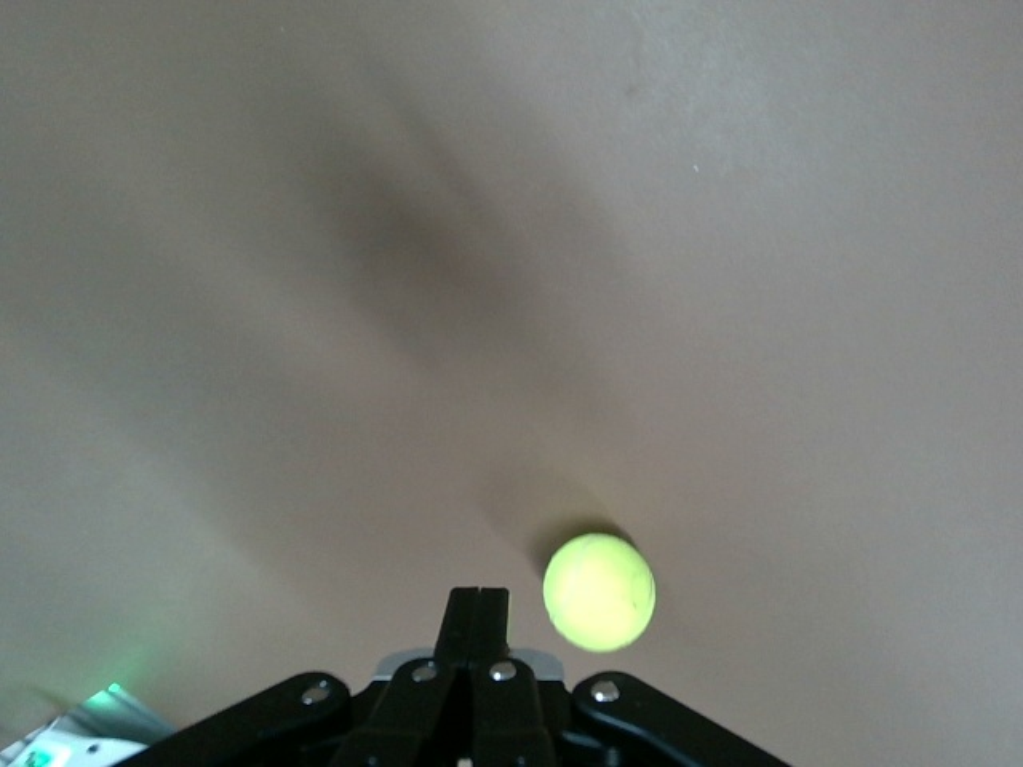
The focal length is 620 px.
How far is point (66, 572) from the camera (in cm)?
42.3
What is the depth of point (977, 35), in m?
0.252
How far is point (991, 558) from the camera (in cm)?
38.3
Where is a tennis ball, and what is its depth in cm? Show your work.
Position in the image: (598, 582)
Edges: (599, 534), (599, 651)
Apparent span = 651 − 534 = 117 px
Real span ≈ 6.5 cm
Distance from the camera = focal length × real span ÷ apparent span = 620 × 6.5 ÷ 117 = 34.4 cm
